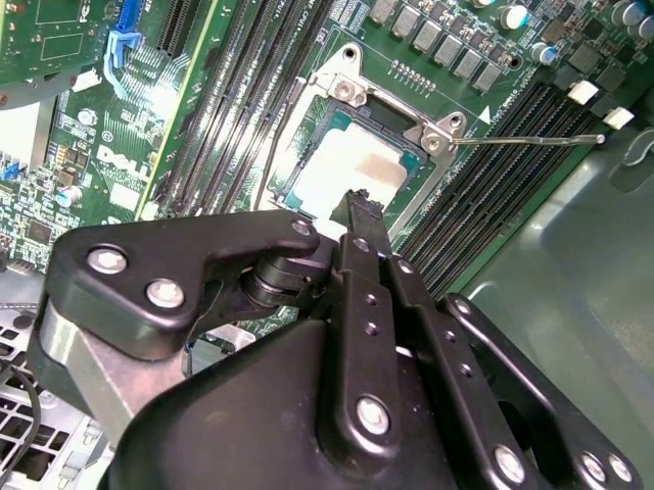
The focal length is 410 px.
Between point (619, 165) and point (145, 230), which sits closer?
point (145, 230)

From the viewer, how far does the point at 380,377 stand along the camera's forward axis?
0.240 feet

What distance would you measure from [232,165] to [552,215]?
0.159m

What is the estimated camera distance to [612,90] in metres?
0.167

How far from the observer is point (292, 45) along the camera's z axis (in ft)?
0.551

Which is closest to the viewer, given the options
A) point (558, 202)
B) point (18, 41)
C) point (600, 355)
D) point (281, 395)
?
point (281, 395)

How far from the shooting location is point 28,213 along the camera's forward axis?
0.215m

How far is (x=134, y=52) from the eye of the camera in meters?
0.172

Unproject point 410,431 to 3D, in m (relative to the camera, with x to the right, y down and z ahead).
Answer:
(0.016, 0.035, 0.074)

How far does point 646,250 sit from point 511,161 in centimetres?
6.5

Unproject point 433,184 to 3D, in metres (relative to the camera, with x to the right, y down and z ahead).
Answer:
(0.053, -0.028, 0.197)

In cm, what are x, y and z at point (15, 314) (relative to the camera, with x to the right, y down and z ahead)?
(-21.0, 5.0, 27.1)

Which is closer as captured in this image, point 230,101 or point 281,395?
point 281,395

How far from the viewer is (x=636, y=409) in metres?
0.126

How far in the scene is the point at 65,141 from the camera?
0.193 m

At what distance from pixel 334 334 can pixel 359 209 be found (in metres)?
0.077

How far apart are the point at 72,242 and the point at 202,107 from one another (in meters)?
0.124

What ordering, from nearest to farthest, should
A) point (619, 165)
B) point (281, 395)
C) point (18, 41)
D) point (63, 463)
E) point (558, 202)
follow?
point (281, 395), point (18, 41), point (619, 165), point (558, 202), point (63, 463)

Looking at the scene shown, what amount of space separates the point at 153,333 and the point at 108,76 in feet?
0.456

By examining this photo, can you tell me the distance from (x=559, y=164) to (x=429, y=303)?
0.391 ft

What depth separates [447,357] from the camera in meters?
0.088

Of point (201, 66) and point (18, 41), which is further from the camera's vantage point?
point (201, 66)

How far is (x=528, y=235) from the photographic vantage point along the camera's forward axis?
8.09 inches
